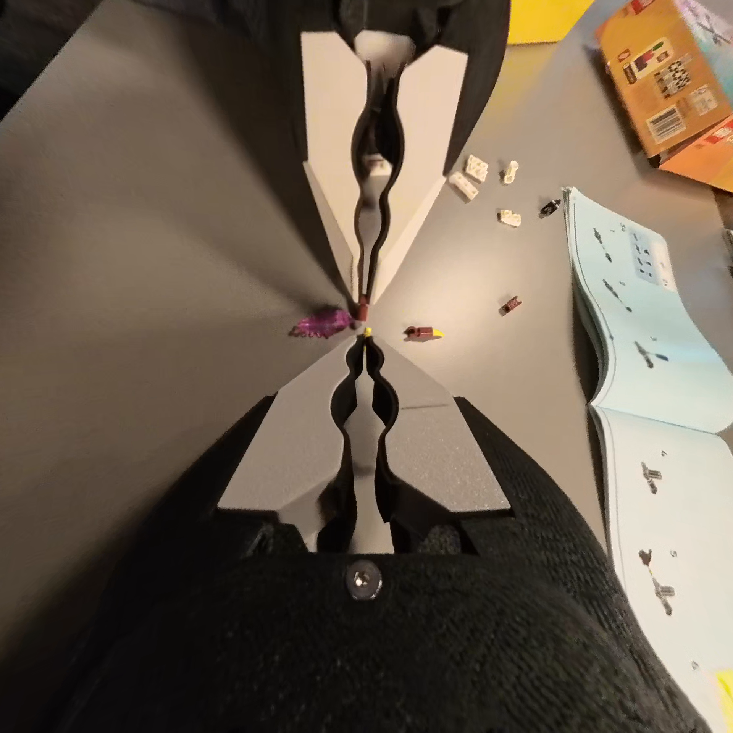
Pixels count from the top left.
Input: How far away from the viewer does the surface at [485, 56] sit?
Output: Measured from the camera, the surface at [485, 56] is 4.6 inches away.
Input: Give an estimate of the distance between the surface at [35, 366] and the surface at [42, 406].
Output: The straight-line distance between the surface at [35, 366] and the surface at [42, 406] is 0.6 inches.
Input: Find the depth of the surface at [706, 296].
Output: The estimated depth of the surface at [706, 296] from the camera is 11.5 inches.
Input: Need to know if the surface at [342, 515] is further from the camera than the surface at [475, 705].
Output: Yes
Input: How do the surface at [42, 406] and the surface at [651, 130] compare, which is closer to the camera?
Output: In this photo, of the surface at [42, 406] and the surface at [651, 130], the one closer to the camera is the surface at [42, 406].
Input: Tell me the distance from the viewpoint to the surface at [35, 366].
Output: The image puts the surface at [35, 366] at a depth of 4.4 inches.
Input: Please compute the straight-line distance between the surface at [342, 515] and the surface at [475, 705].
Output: Straight-line distance, the surface at [342, 515] to the surface at [475, 705]: 3.9 inches.
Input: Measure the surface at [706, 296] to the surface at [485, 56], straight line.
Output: A string stretched from the surface at [706, 296] to the surface at [485, 56] would measure 13.1 inches.
